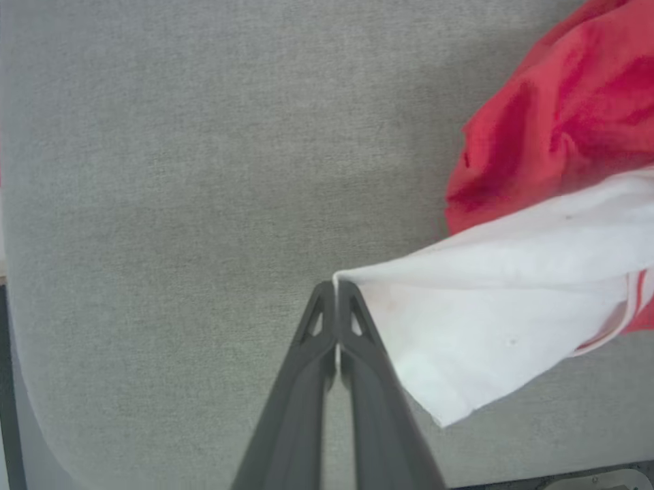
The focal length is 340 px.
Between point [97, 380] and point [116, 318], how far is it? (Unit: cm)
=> ~4.3 cm
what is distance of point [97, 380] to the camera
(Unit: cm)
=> Maybe 22.1 cm.
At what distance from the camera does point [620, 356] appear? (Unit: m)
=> About 0.195 m from the camera.
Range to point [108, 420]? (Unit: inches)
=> 8.7 in from the camera.
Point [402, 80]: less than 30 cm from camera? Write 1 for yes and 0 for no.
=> 1
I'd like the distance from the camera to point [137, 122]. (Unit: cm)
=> That's 22.4 cm.
